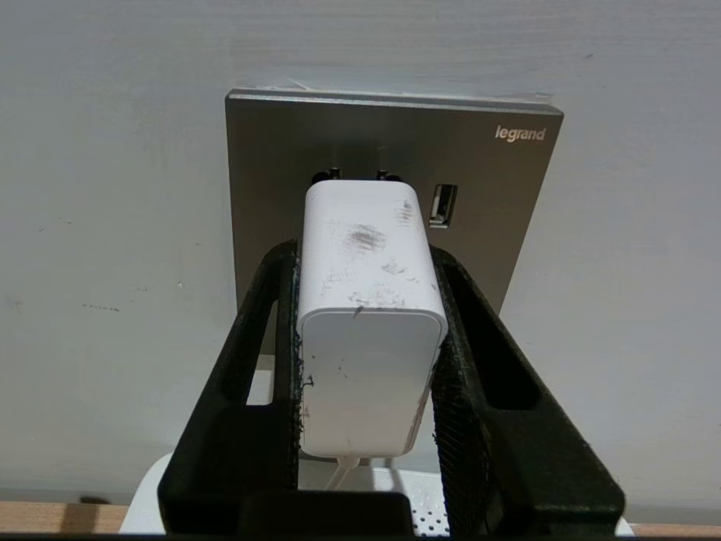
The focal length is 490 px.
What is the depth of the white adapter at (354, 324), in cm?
9.4
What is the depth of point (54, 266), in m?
0.158
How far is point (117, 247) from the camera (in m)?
0.154
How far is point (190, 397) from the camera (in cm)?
18.8
